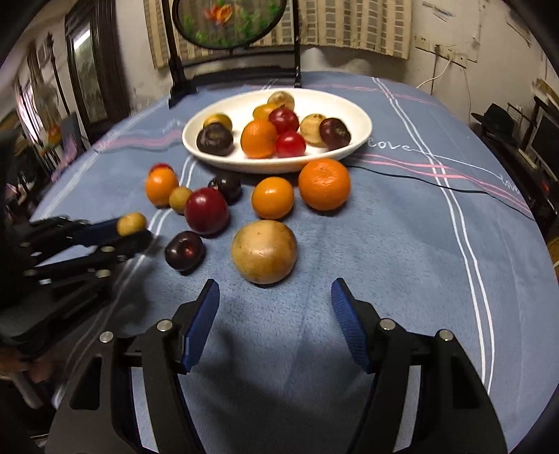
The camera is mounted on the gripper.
**If the arm picks up objects in order from the left of the image to the right, which does it grab first, the large orange at 325,182 or the red fruit at 206,212?**
the red fruit

**On a slide of this picture viewed from its reverse side, which way from the large orange at 325,182 is the red fruit at 206,212, left or right?**
right

